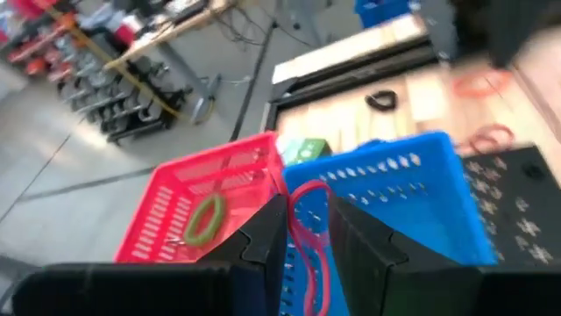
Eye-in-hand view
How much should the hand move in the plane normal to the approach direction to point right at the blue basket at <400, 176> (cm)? You'd move 7.1 centimeters to the right and 2.2 centimeters down.
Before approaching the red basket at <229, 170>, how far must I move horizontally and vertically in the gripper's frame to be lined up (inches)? In the gripper frame, pointing the fingers straight at the red basket at <229, 170> calls for a shift of 2.5 inches to the left and 2.0 inches down.
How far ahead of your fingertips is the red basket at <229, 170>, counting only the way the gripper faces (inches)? 6.6 inches more.
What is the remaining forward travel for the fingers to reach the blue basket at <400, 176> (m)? It's 0.085 meters.
